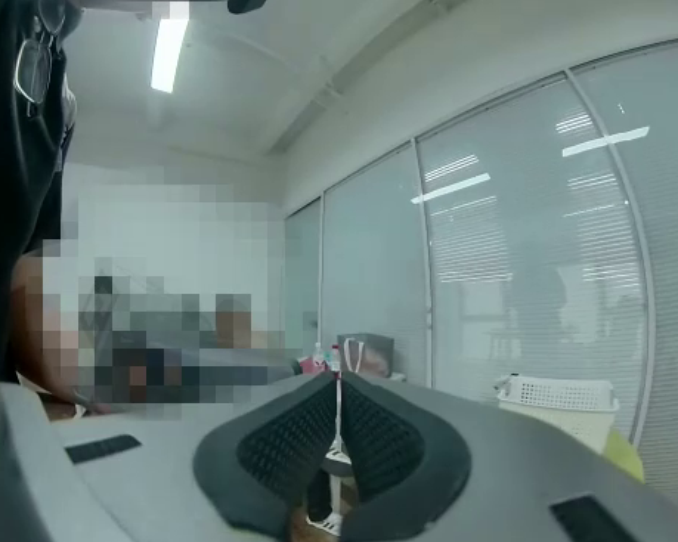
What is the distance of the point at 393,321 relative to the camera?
1.46m

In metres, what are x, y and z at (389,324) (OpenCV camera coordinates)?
(0.339, 0.362, 1.478)

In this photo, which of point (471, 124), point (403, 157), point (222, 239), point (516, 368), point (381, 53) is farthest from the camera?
point (222, 239)

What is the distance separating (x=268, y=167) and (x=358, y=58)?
1.85 metres

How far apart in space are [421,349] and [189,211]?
8.887 ft

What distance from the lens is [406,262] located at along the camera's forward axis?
142.7 centimetres

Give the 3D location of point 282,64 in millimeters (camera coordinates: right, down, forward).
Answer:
(-580, -2128, 1738)

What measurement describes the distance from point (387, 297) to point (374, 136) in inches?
54.46

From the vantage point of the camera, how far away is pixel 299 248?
8.284 ft

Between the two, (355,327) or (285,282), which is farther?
(285,282)

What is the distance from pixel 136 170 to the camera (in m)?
1.91

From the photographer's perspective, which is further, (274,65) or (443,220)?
(274,65)

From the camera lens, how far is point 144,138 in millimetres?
1941

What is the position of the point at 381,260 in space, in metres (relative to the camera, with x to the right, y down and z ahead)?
(0.309, -0.073, 1.590)

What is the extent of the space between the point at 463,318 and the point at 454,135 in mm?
1151

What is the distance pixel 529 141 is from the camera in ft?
2.87

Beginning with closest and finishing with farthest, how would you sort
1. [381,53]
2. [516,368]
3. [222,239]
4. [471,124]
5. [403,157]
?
[516,368] < [471,124] < [403,157] < [381,53] < [222,239]

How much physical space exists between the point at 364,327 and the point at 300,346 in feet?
3.06

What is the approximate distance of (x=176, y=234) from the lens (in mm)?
2158

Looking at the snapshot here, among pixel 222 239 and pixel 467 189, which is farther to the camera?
pixel 222 239

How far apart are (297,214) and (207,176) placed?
1264 millimetres

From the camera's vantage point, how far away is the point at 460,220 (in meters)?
1.18

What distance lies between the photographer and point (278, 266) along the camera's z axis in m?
2.83
